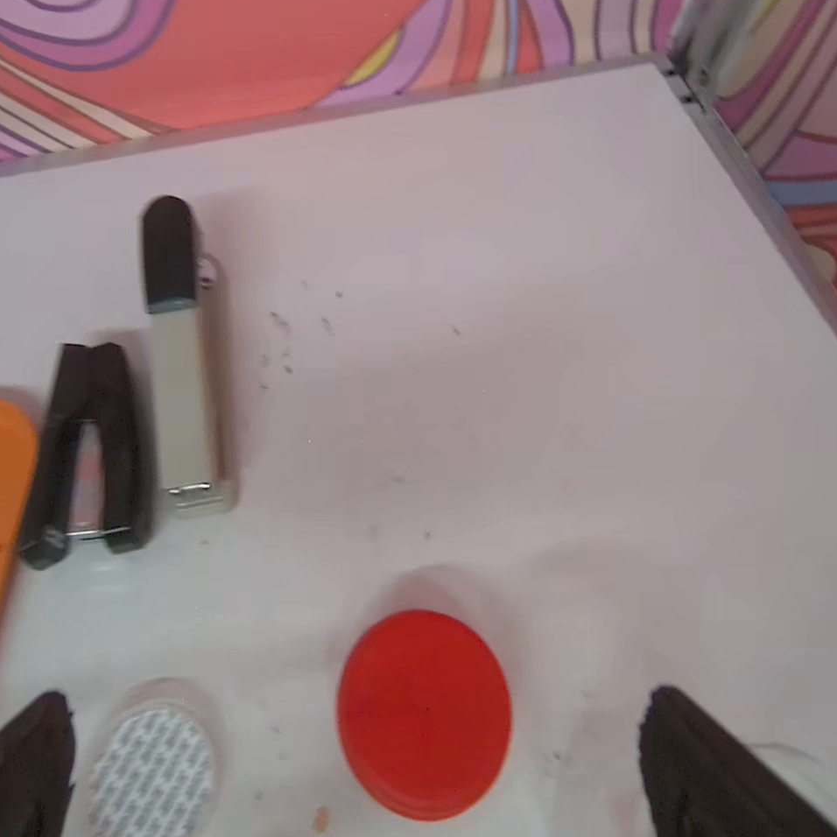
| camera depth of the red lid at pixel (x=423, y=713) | 22 cm |
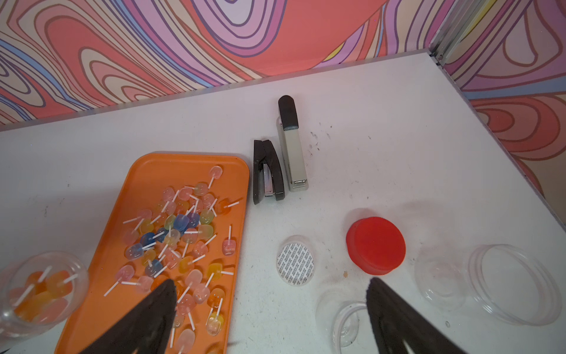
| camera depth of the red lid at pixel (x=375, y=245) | 26 cm |
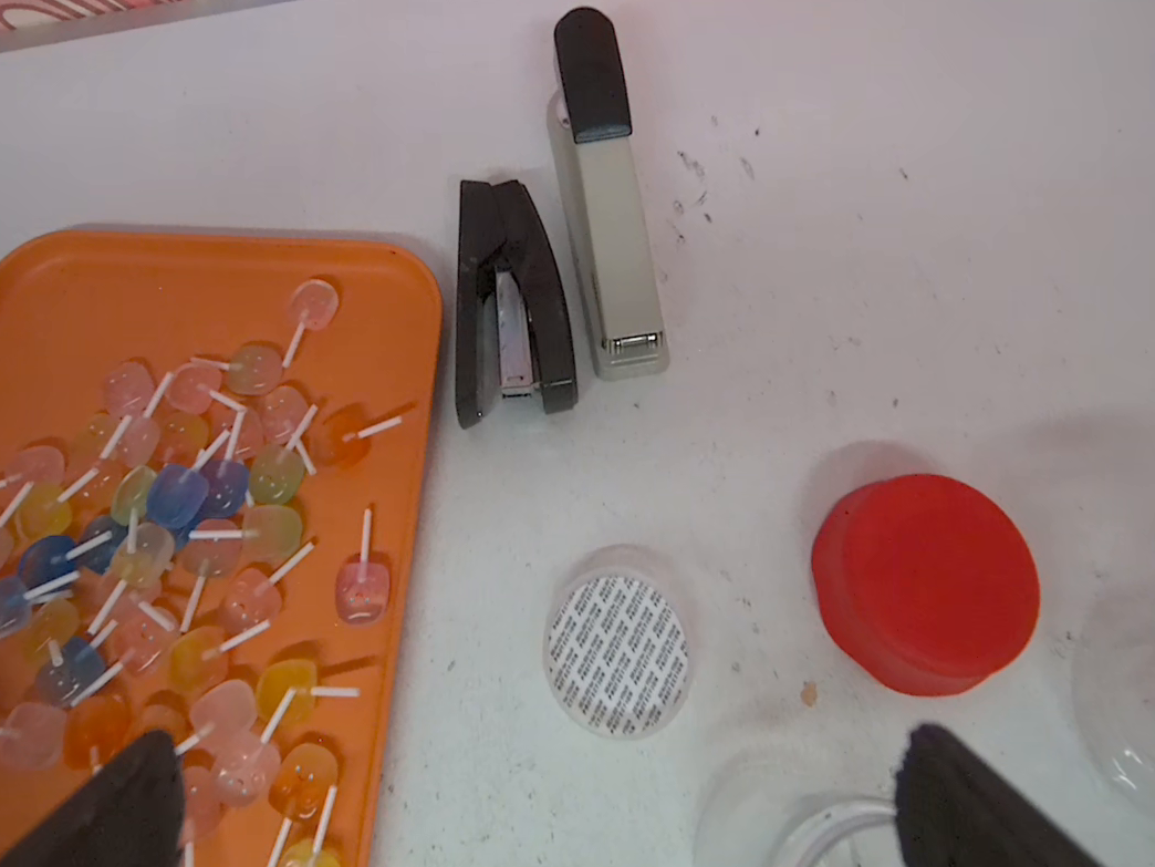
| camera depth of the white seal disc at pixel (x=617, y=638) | 28 cm |
